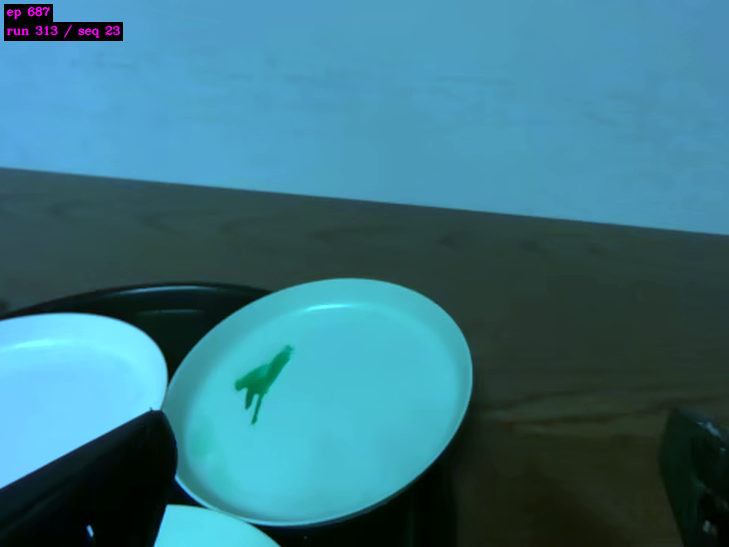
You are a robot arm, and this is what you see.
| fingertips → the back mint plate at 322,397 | 222 mm |
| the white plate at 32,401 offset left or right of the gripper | Left by 237 mm |
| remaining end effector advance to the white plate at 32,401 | 171 mm |
